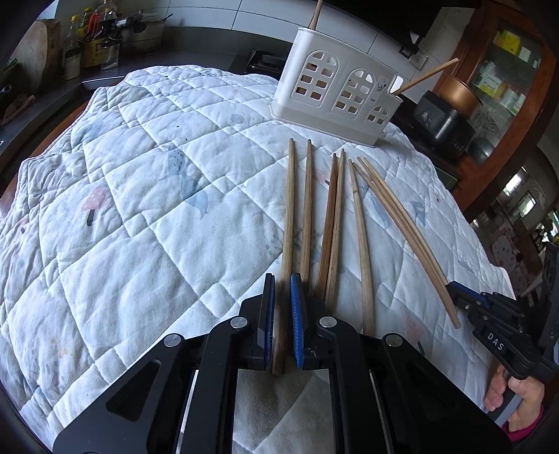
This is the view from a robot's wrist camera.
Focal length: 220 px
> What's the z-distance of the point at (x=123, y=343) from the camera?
roughly 7.8 centimetres
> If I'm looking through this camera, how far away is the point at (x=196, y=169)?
roughly 17.2 centimetres
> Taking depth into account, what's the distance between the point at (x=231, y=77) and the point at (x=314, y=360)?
roughly 48.6 centimetres
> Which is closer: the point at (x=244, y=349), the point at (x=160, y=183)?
the point at (x=244, y=349)
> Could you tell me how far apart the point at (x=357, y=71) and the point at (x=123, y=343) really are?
roughly 35.9 centimetres
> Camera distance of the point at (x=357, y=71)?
roughly 22.3 centimetres
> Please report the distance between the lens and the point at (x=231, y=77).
roughly 36.8 centimetres
